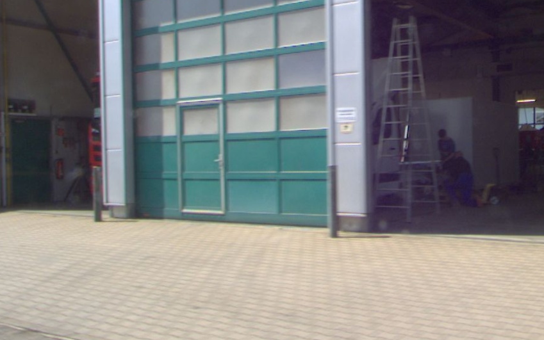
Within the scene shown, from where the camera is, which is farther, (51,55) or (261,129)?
(51,55)

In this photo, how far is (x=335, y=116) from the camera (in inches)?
370

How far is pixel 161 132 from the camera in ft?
40.2

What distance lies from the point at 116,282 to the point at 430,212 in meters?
6.75

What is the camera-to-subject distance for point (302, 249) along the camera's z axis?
819 cm

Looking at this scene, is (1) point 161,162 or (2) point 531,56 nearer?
(1) point 161,162

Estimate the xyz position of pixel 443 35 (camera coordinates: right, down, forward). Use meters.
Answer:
(8.78, -6.64, 31.33)

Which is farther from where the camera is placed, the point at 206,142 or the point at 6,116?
the point at 6,116

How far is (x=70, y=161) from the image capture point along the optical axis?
736 inches

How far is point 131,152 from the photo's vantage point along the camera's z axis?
41.3 feet

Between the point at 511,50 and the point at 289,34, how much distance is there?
21403 mm

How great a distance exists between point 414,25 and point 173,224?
537 cm

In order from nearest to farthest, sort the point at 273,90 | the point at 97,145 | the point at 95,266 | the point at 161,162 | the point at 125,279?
the point at 125,279, the point at 95,266, the point at 273,90, the point at 161,162, the point at 97,145

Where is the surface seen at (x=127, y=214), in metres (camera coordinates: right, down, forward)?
(-2.74, 0.82, 12.70)

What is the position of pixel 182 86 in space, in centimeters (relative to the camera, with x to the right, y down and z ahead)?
(-159, -147, 1183)

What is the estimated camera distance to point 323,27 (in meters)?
9.81

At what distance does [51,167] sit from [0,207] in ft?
8.44

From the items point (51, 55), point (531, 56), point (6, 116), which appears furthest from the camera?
point (531, 56)

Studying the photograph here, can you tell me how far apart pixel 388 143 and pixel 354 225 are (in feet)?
13.2

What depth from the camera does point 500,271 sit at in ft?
20.8

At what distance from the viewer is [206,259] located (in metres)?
7.99

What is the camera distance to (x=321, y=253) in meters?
7.85

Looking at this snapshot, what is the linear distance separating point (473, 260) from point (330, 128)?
3.29m
